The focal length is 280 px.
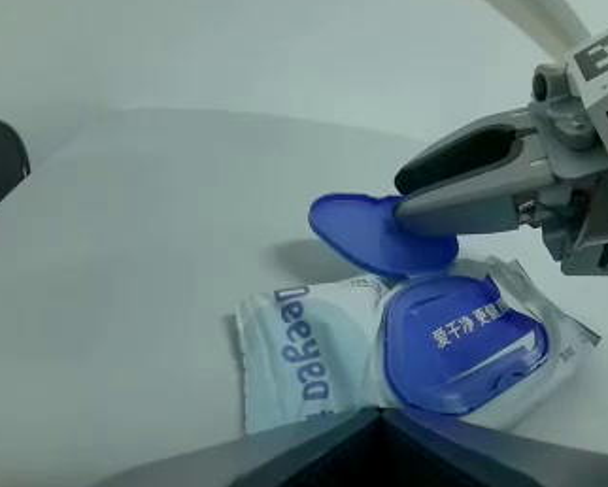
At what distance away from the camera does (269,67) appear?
702 mm

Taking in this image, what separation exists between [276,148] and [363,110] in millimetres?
511

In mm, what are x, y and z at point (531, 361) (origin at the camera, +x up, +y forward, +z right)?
(-60, 107, 113)

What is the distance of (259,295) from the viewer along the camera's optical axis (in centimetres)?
14.5

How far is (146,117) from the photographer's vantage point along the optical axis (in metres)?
0.569

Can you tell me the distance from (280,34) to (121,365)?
0.793m

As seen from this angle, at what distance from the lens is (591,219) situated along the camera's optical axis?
0.332ft

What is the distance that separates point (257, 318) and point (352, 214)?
0.078m

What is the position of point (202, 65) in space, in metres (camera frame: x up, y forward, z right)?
(0.431, 0.656, -0.261)

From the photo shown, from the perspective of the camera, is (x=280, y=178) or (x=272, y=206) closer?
(x=272, y=206)

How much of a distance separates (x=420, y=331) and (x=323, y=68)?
80.9 centimetres

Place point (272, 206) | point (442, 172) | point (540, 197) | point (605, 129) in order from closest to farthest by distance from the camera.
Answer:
point (605, 129) < point (540, 197) < point (442, 172) < point (272, 206)

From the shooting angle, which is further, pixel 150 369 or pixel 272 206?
pixel 272 206

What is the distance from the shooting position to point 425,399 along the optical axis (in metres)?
0.101

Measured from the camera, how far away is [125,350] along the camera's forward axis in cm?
12.6

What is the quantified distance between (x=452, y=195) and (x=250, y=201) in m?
0.189

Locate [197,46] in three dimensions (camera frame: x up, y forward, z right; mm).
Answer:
(467, 626, -273)

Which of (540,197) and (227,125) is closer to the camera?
(540,197)

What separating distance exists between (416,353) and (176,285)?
137 mm

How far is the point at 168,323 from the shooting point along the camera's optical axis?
0.470 ft

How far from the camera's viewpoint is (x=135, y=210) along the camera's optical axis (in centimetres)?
23.8

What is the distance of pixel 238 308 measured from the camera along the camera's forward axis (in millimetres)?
145

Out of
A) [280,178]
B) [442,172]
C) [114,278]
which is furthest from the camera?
[280,178]
